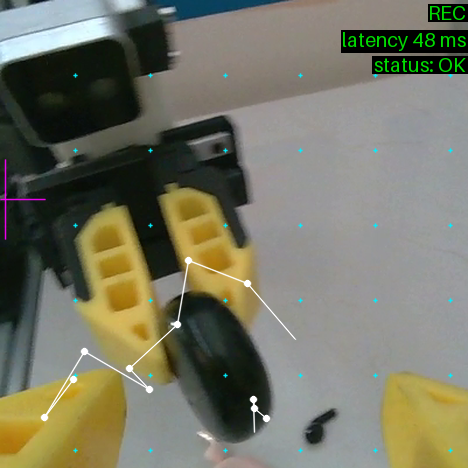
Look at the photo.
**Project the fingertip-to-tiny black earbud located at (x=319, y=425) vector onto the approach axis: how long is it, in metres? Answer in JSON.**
{"value_m": 0.160}

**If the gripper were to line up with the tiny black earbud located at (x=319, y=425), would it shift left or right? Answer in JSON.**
{"value": "right"}

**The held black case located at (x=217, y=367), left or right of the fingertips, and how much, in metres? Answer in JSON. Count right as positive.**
{"right_m": -0.010}

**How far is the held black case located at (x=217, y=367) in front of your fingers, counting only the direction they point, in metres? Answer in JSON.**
{"value_m": 0.028}

